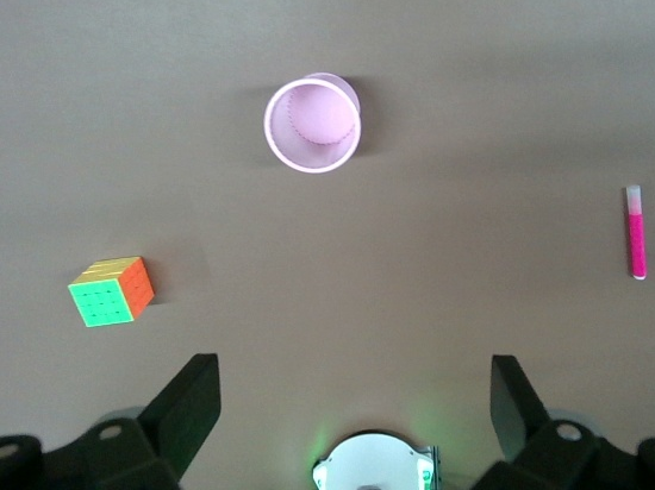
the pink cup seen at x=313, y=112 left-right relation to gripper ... left
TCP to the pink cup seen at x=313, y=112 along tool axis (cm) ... 36.8
